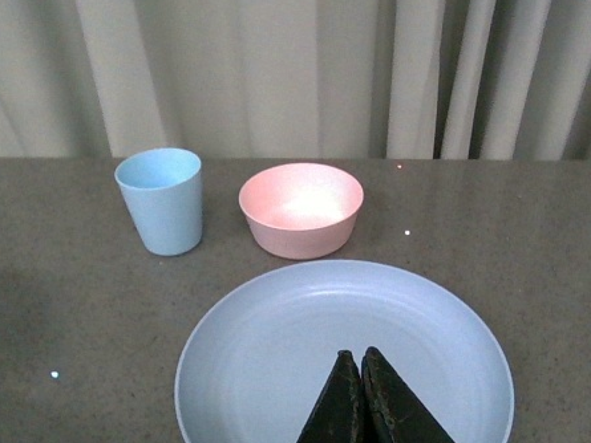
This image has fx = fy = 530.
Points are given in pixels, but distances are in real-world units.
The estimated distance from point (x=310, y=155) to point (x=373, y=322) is 31.2 centimeters.
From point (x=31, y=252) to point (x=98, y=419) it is 23.5 centimeters.
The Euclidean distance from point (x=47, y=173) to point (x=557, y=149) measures 64.7 centimeters.
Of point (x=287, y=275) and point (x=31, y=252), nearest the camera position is point (x=287, y=275).
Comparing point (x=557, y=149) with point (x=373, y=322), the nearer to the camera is point (x=373, y=322).
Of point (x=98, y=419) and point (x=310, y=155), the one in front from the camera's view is point (x=98, y=419).
